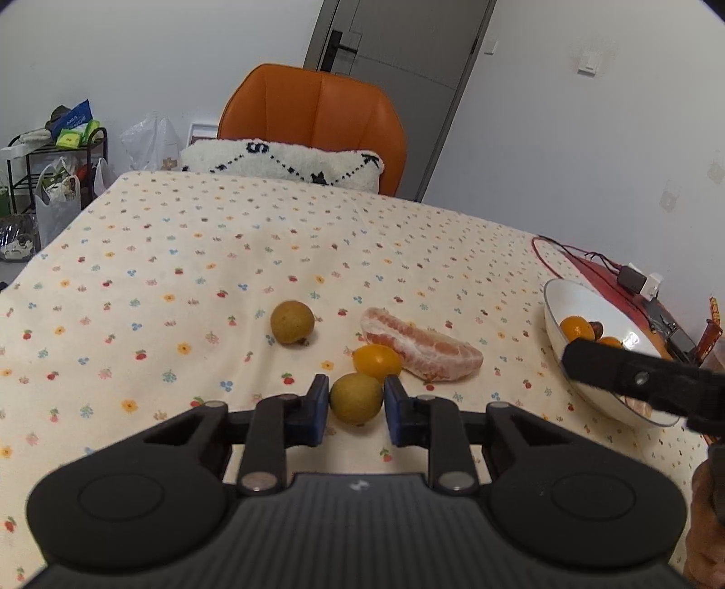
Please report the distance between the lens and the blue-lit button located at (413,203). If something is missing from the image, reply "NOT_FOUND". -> NOT_FOUND
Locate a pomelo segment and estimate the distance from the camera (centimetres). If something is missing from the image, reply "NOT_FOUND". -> (419,349), 20.7 centimetres
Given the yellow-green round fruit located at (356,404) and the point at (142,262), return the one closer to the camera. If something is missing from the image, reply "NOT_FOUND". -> The yellow-green round fruit located at (356,404).
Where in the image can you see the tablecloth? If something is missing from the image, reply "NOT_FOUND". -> (181,254)
